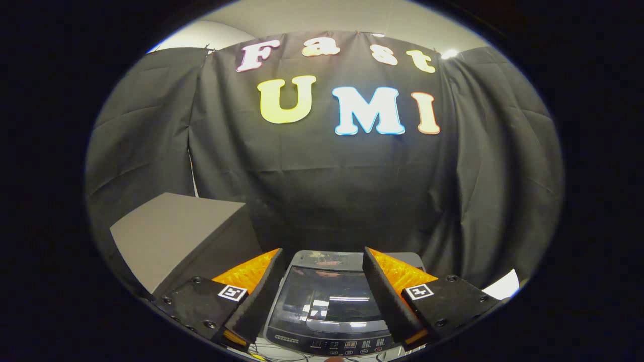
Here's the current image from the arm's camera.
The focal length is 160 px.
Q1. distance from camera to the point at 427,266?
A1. 78.6 centimeters.

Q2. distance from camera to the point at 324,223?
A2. 87.5 centimeters.

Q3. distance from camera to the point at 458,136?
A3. 62.3 centimeters.

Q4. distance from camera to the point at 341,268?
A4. 35.9 centimeters.

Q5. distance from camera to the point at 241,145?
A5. 75.0 centimeters.

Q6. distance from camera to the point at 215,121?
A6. 67.2 centimeters.

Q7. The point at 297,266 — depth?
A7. 37.1 centimeters.

